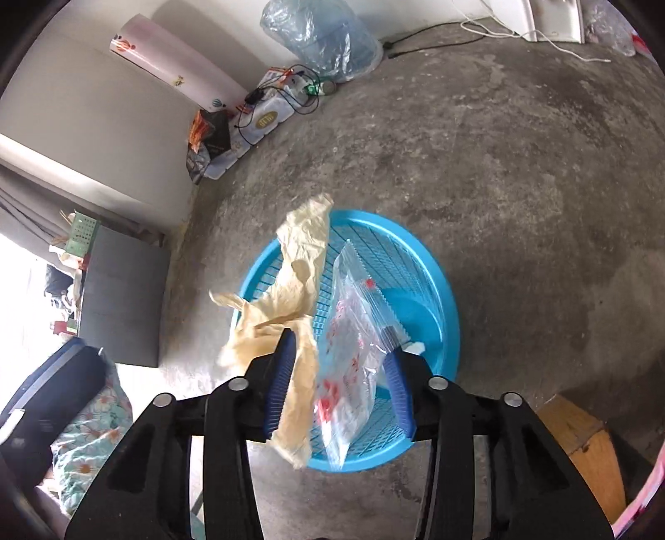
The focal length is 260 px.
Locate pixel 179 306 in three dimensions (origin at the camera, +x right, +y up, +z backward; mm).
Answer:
(-617, -131, -837)

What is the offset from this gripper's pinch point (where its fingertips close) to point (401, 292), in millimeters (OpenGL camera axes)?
(96, 5, -267)

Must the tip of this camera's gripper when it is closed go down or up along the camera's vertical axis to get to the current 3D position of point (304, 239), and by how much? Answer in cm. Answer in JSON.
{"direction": "up", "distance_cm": 6.7}

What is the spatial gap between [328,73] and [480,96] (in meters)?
0.491

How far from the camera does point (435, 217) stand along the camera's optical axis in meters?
0.419

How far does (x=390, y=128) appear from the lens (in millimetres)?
524

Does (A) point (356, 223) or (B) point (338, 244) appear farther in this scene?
(B) point (338, 244)

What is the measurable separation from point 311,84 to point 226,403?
91.1 cm

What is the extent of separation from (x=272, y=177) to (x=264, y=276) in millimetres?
508

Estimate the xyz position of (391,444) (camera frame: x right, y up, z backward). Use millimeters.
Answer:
(40, -135, -166)

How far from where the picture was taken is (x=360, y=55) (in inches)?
23.36

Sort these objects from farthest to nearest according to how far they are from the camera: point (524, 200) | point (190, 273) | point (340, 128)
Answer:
point (190, 273), point (340, 128), point (524, 200)

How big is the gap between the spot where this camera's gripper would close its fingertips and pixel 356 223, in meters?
0.141

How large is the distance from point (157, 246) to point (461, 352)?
4.016ft

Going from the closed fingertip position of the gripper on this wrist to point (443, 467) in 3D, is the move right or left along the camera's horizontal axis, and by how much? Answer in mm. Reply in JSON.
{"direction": "right", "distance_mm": 24}

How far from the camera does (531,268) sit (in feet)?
1.023

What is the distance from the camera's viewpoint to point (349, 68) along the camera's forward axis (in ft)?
2.051

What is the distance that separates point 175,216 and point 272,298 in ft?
3.405

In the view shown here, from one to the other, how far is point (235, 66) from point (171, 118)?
41.7 centimetres

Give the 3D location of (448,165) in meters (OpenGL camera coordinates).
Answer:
(0.206, 0.203, -0.427)

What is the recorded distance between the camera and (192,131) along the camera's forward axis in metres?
0.728

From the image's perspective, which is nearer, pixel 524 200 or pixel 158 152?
pixel 524 200

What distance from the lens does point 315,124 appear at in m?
0.680

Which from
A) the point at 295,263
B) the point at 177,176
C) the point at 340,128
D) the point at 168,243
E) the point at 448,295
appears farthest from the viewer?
the point at 168,243

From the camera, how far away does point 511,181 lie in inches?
13.97

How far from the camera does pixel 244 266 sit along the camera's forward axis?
25.98 inches

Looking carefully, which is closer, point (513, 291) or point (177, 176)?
point (513, 291)
